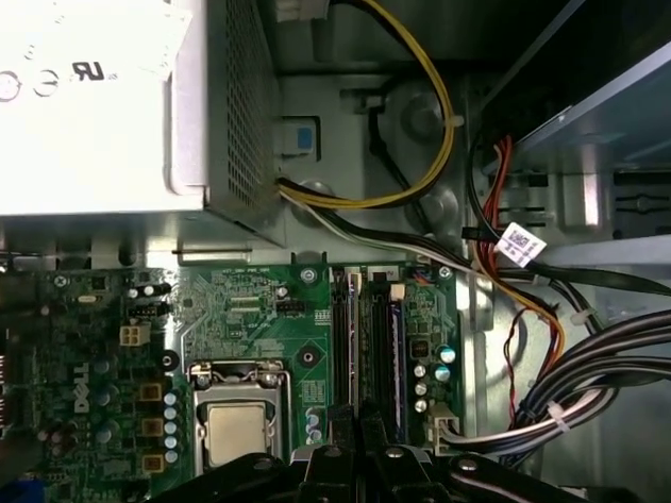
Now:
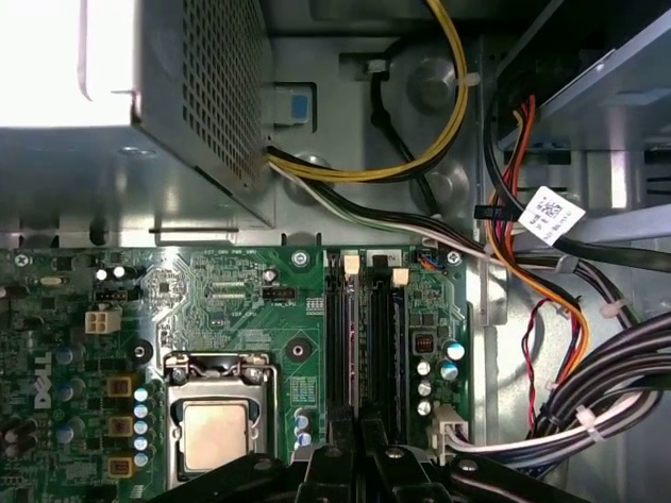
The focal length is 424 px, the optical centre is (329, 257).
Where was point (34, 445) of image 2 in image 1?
[75, 445]
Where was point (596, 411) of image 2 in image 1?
[564, 405]
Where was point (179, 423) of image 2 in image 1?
[204, 423]
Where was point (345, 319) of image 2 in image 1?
[349, 328]
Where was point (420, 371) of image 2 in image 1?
[417, 374]
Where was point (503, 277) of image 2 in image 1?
[489, 287]
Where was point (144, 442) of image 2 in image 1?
[173, 441]
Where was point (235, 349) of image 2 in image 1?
[252, 357]
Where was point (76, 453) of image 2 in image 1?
[112, 452]
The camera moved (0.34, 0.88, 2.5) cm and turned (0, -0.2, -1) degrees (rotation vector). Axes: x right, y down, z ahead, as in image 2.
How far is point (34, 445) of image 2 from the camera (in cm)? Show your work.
Same point in image 1: (75, 445)
Lens distortion: small
Corrected for the turn = (75, 445) rotated by (0, 0.2, 1) degrees = (74, 440)
Disparity in x = 74 − 34 = 40 px
Pixels from centre = 74 − 329 = -255 px
Depth = (focal length × move right − pixels from centre × move ahead) / disparity = (424 × 0.34 − (-255) × 2.5) / 40 = (144.16 − (-637.5)) / 40 = 781.66 / 40 = 19.5 cm
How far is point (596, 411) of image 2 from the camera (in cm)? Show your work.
Same point in image 1: (564, 405)
Lens distortion: small
Corrected for the turn = (564, 405) rotated by (0, 0.2, 1) degrees = (563, 409)
Disparity in x = 563 − 596 = -33 px
Pixels from centre = 563 − 329 = 234 px
Depth = (focal length × move right − pixels from centre × move ahead) / disparity = (424 × 0.34 − 234 × 2.5) / (-33) = (144.16 − 585) / (-33) = -440.84 / (-33) = 13.4 cm
